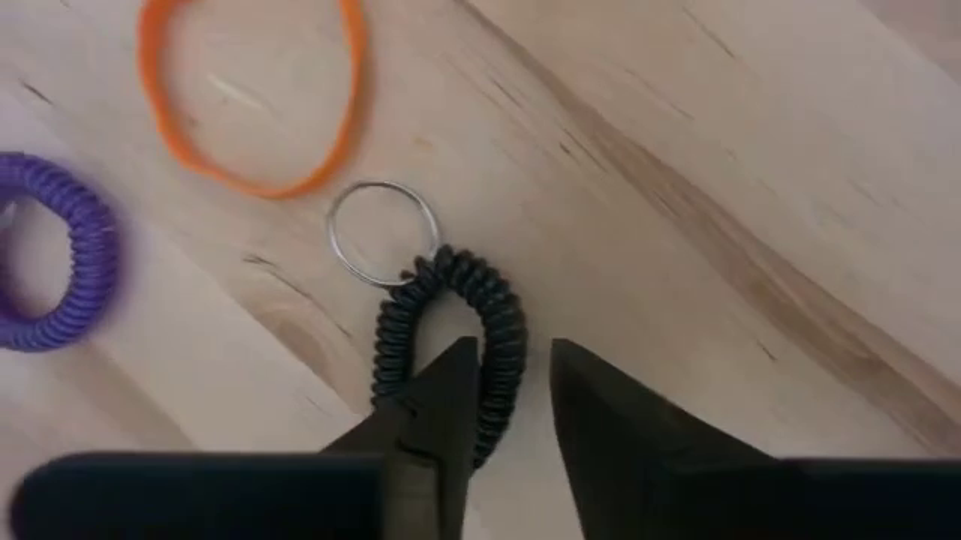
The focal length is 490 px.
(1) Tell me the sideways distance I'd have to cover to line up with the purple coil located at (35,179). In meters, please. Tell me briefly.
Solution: Best guess: 0.126 m left.
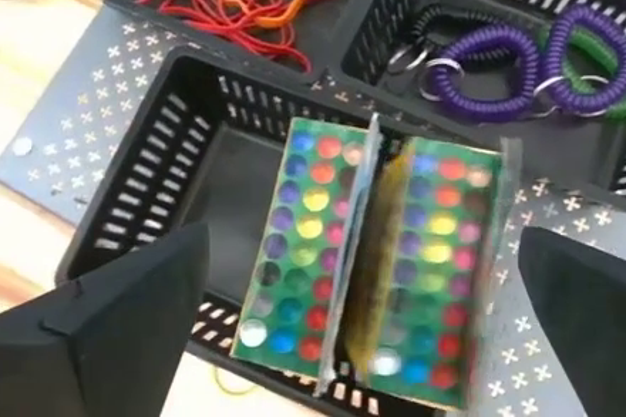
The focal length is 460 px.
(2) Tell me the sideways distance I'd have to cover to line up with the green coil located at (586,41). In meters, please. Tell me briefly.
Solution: Best guess: 0.120 m right.
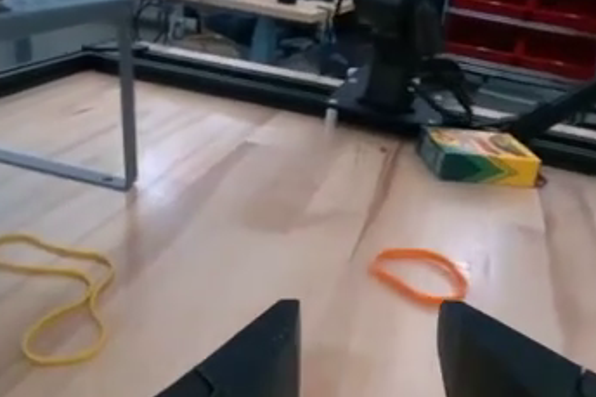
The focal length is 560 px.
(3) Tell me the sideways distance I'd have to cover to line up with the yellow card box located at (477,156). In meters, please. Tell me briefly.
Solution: Best guess: 0.130 m right.
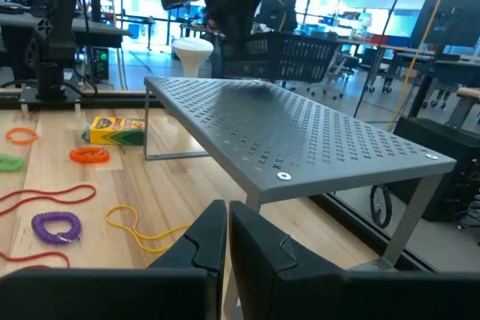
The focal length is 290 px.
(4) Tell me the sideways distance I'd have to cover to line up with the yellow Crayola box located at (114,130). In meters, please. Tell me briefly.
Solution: Best guess: 0.173 m left.
